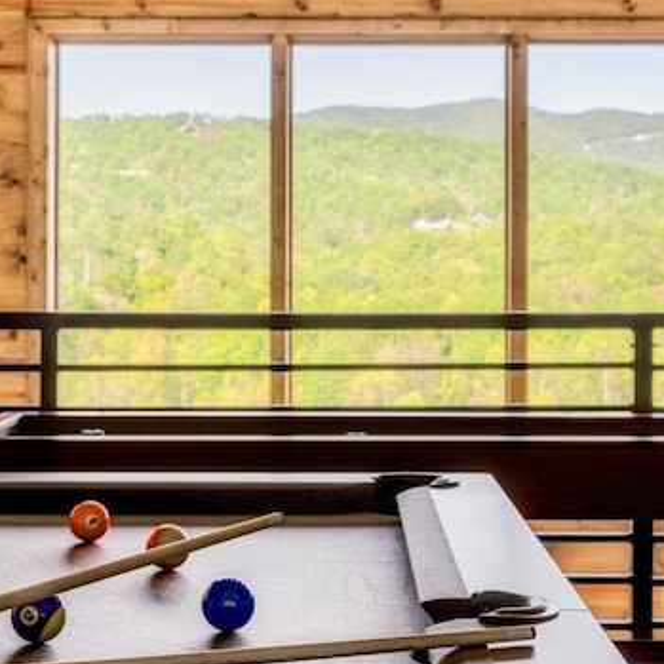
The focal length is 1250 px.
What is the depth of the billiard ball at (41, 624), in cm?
138.1
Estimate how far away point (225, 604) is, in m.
1.411
